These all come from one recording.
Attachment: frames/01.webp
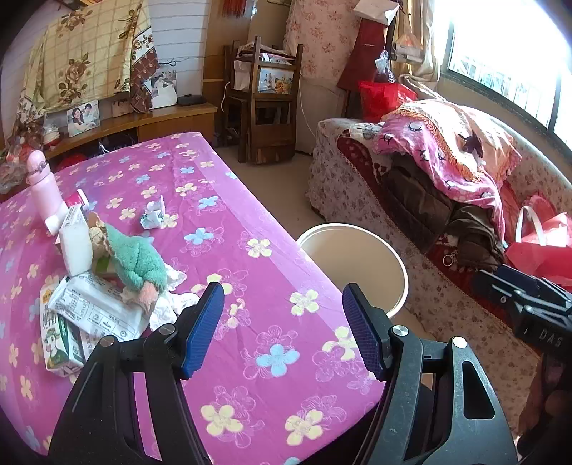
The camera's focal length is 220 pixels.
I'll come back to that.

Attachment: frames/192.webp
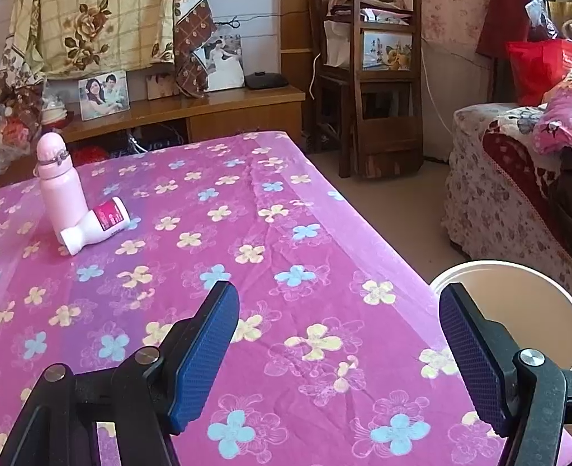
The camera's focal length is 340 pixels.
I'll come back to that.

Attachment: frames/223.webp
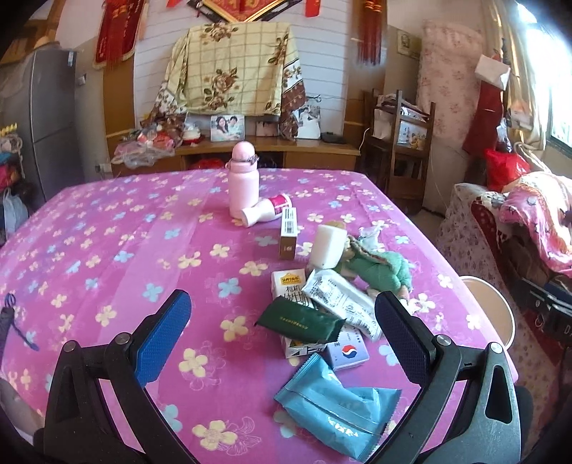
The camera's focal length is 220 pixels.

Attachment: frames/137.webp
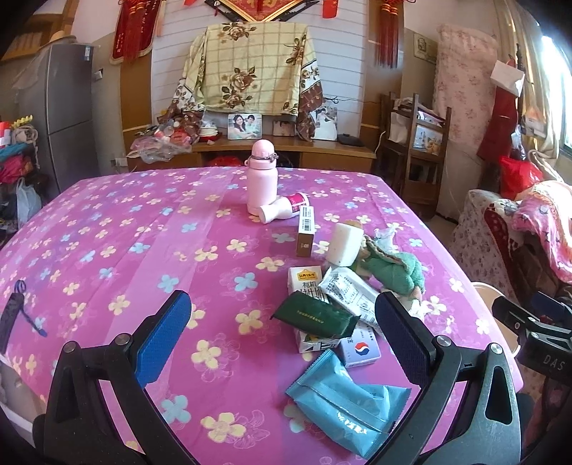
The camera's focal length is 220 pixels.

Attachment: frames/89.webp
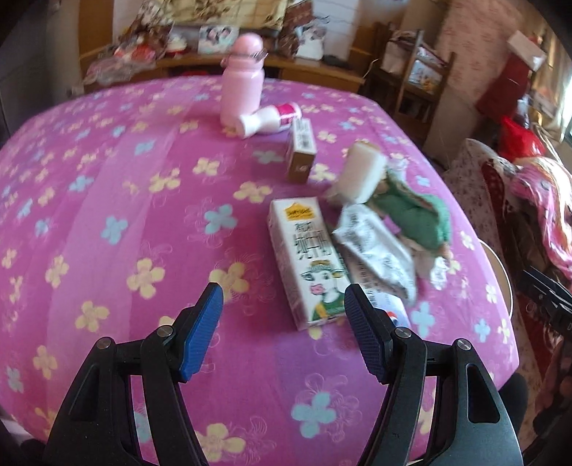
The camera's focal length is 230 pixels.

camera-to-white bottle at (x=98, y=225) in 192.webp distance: 44.5 cm
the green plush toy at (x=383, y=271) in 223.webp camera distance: 27.5 cm
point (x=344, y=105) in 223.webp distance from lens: 153.1 cm
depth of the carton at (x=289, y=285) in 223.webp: 28.0 cm
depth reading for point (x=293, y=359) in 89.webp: 16.3 cm
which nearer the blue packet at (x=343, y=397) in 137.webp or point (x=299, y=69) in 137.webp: the blue packet at (x=343, y=397) in 137.webp
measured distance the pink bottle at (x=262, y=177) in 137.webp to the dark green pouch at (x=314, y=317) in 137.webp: 31.7 cm
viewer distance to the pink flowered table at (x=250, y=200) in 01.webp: 40.7 cm
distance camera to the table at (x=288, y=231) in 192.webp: 46.8 cm
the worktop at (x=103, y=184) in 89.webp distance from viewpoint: 23.1 cm
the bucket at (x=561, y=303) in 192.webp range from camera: 40.4 cm
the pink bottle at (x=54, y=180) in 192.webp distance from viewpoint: 41.1 cm
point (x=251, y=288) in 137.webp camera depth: 32.0 cm
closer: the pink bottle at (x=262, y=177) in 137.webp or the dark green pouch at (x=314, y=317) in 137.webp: the dark green pouch
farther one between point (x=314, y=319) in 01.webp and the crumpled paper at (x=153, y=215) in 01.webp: the crumpled paper at (x=153, y=215) in 01.webp
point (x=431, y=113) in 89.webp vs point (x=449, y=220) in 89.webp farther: point (x=431, y=113) in 89.webp
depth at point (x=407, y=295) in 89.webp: 19.0 cm
